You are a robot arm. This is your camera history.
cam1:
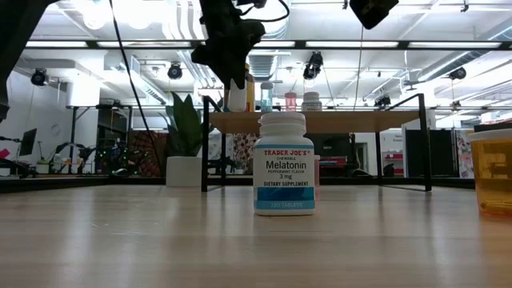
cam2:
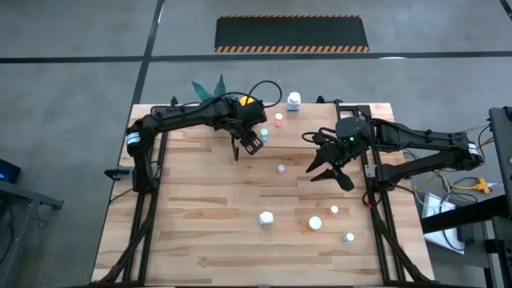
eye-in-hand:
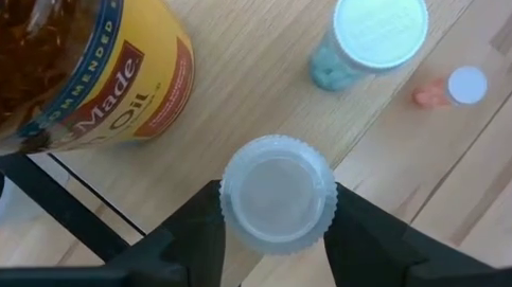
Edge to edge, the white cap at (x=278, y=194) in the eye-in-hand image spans 30 millimeters.
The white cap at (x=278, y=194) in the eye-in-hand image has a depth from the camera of 87 millimeters.
